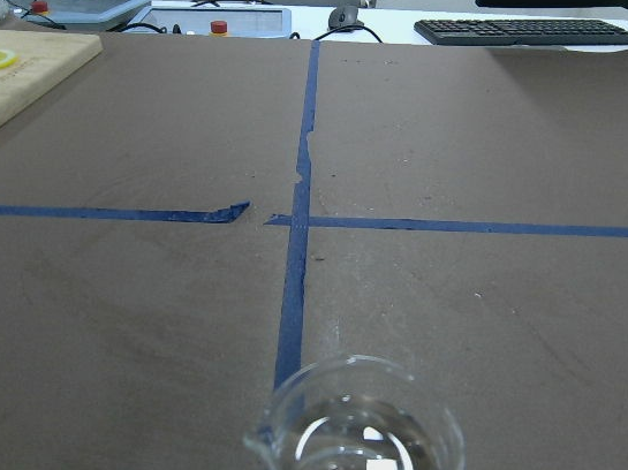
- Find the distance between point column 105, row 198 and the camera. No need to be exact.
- about 0.33 meters
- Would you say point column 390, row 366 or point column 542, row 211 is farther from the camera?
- point column 542, row 211
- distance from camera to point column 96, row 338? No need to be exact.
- about 0.24 meters
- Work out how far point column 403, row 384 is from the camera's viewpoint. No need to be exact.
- about 0.22 meters
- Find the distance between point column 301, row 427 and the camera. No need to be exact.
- about 0.20 meters
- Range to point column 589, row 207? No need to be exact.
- about 0.35 meters
